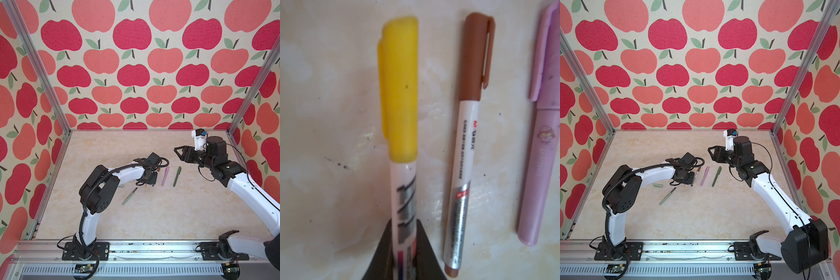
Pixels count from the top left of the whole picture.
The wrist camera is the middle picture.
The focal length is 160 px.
the brown cap seen at (475, 57) vertical offset from gripper line, tool frame	8.5 centimetres up
alignment offset from the gripper's centerline to the pink cap seen at (557, 53)	8.5 centimetres right, 8.7 centimetres up
the pink cap seen at (557, 53) distance along gripper axis	3.3 centimetres
the brown cap seen at (475, 57) along-axis distance ahead of gripper	2.9 centimetres
